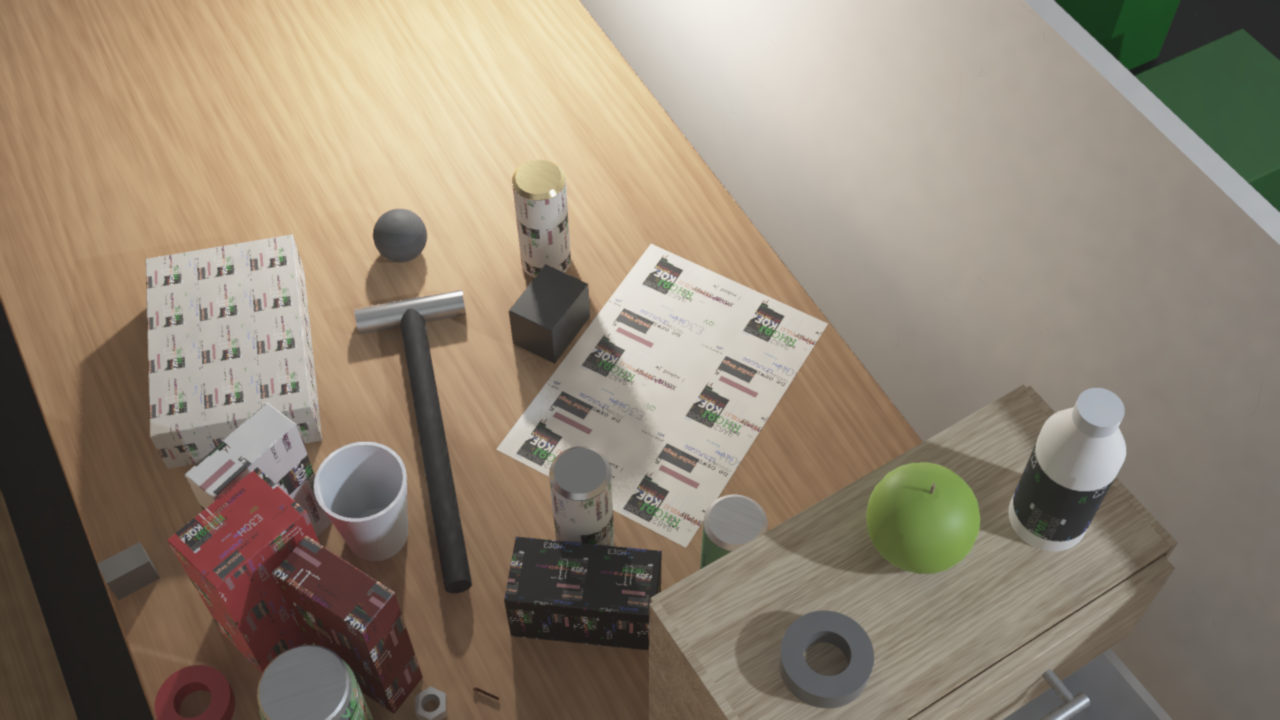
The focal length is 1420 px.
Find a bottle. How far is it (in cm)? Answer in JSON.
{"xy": [1069, 472], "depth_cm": 92.5}
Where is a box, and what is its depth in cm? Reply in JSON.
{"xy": [582, 592], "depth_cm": 119.8}
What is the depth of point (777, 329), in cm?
144.7
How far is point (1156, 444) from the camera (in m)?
1.168
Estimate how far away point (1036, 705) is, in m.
1.208
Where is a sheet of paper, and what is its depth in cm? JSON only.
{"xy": [668, 389], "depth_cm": 140.6}
